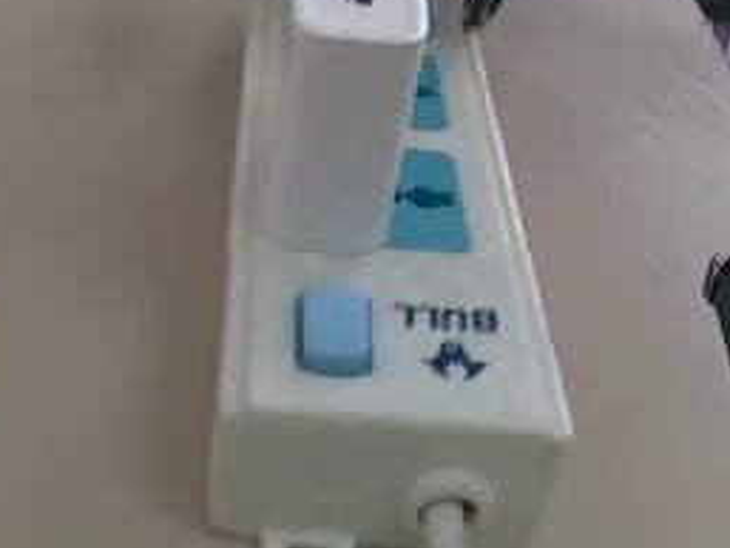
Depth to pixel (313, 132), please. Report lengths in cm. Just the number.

19.5

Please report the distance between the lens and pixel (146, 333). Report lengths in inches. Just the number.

9.0

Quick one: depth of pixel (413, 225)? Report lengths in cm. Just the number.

22.0

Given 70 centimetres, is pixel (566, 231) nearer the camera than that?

Yes.

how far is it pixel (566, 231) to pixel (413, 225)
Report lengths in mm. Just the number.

73

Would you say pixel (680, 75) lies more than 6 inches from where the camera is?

Yes.

